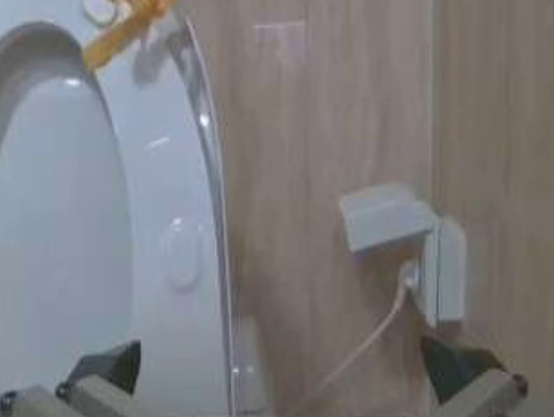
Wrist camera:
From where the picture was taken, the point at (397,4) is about 887 mm away.
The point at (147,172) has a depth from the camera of 553 mm.
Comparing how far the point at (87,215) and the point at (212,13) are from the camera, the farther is the point at (212,13).
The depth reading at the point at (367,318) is 936 mm.
